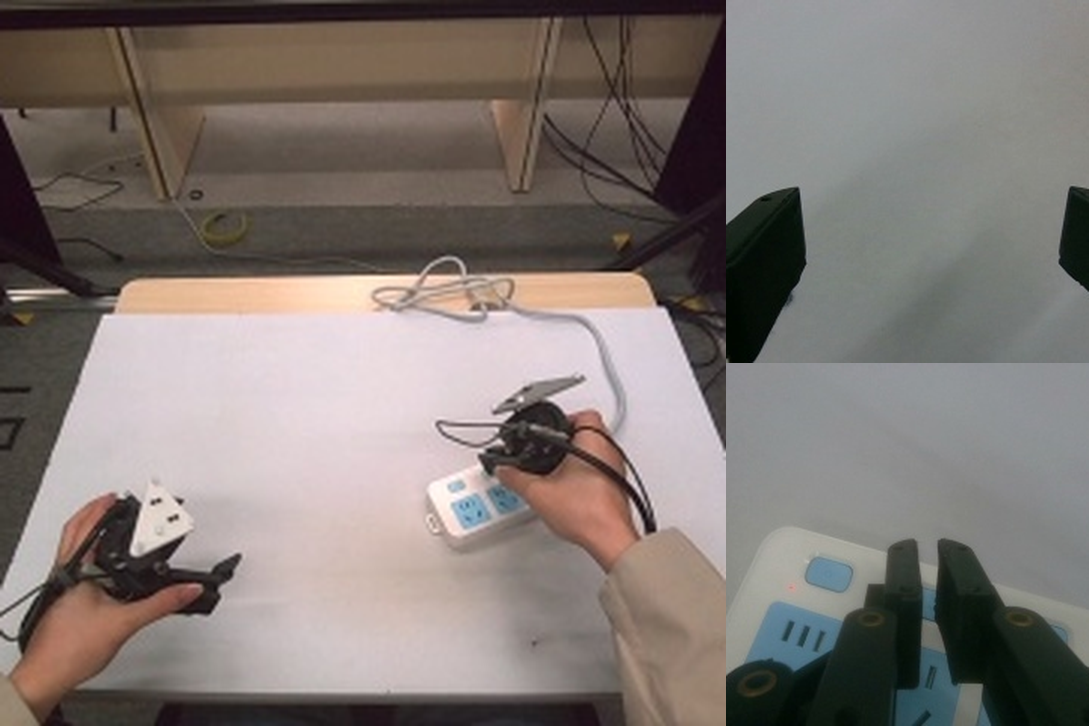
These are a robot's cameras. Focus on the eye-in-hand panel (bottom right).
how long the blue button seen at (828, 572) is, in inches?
0.7 inches end to end.

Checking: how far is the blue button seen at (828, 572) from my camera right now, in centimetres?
Roughly 13.1 centimetres.

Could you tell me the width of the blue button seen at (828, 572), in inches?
I'd estimate 0.5 inches.

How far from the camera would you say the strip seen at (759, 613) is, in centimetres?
I'd say 12.6 centimetres.

